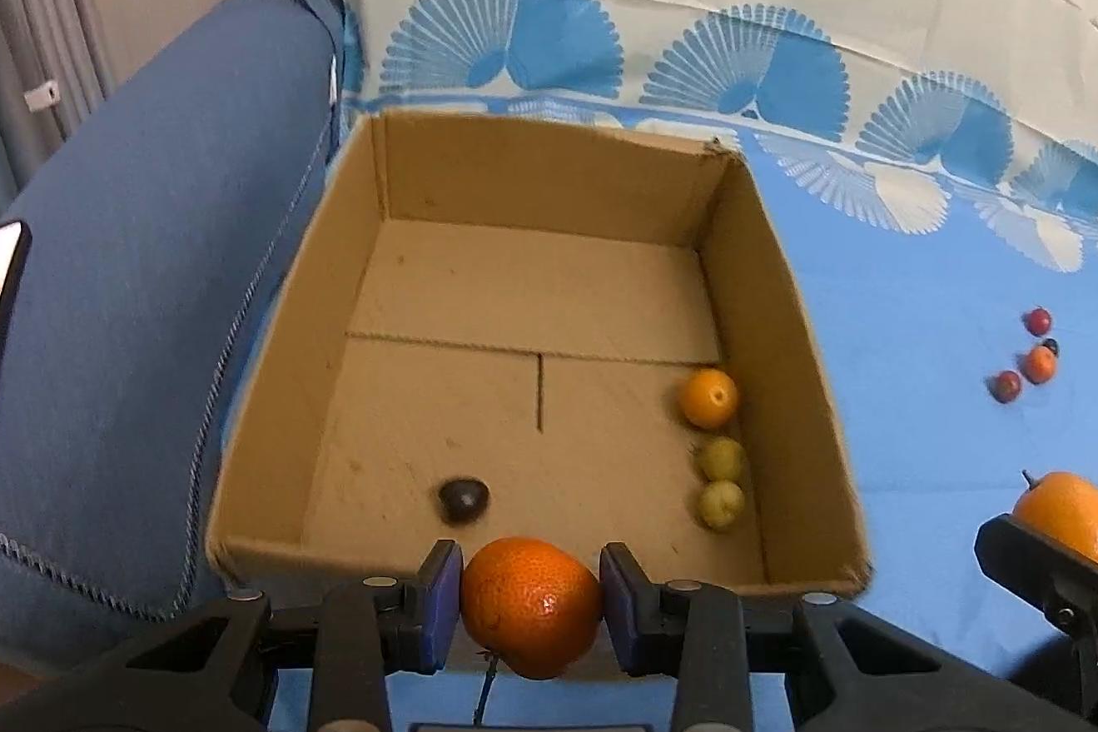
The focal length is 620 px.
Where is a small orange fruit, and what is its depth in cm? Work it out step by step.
Location: (707, 398)
Opposite edges: (686, 422), (731, 378)
Apparent size = √((731 − 686)² + (422 − 378)²) = 63 px
Actual size ≈ 4.0 cm
Distance from the camera = focal length × actual size ÷ apparent size = 620 × 4.0 ÷ 63 = 39.4 cm
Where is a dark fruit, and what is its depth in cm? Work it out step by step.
Location: (462, 498)
Opposite edges: (438, 506), (491, 495)
Apparent size = √((491 − 438)² + (506 − 495)²) = 54 px
Actual size ≈ 2.9 cm
Distance from the camera = focal length × actual size ÷ apparent size = 620 × 2.9 ÷ 54 = 33.3 cm
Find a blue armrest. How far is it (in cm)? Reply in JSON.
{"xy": [135, 317], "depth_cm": 29.0}
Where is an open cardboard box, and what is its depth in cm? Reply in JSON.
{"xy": [793, 359], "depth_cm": 32.8}
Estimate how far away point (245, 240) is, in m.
0.405
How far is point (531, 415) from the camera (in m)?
0.395
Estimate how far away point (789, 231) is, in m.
0.571
